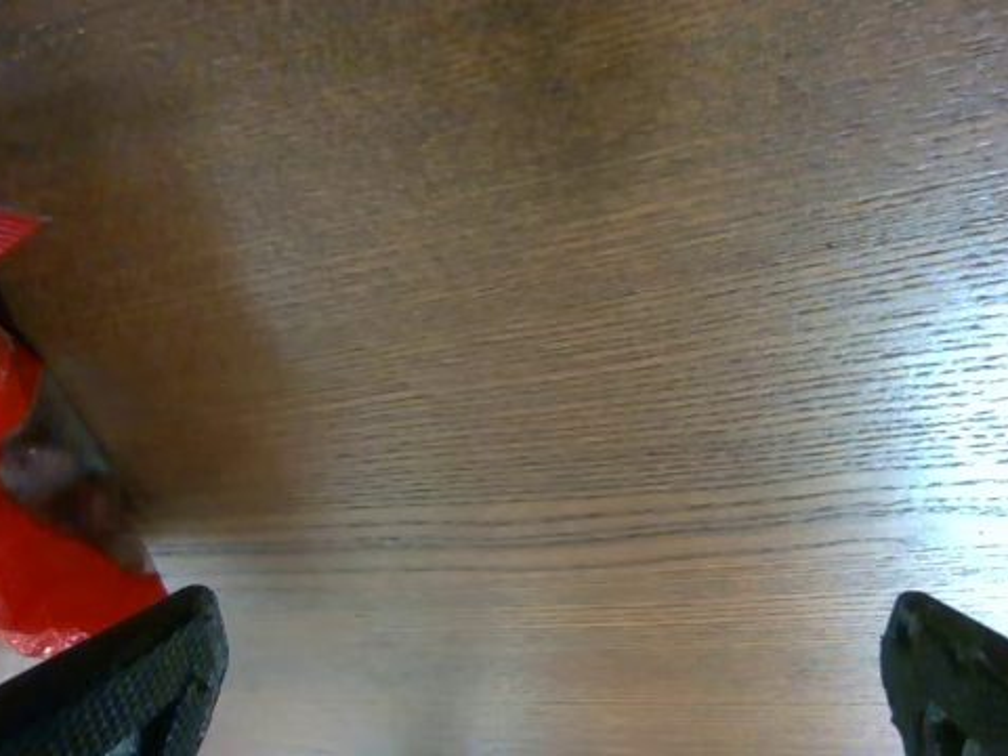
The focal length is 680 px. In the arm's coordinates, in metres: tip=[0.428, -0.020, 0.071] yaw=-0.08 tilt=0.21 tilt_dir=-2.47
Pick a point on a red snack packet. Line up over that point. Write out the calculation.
Red snack packet: at (13, 578)
Spot straight below the gripper: (604, 345)
Offset right in the image ≈ -0.155 m
Offset up in the image ≈ -0.067 m
Image right, in the arm's axes = (cos(yaw), sin(yaw)) = (cos(-0.08), sin(-0.08)) = (0.997, -0.080)
Image up, in the arm's axes = (-sin(yaw), cos(yaw)) = (0.080, 0.997)
Move = offset right × image right + offset up × image up = -0.155 × (0.997, -0.080) + (-0.067) × (0.080, 0.997) = (-0.160, -0.054) m
New position = tip + move = (0.428, -0.020) + (-0.160, -0.054) = (0.268, -0.074) m
Length of the move = √((-0.160)² + (-0.054)²) = 0.169 m
Lined up already (within 0.02 m)? 0.169 ≥ 0.02, so no
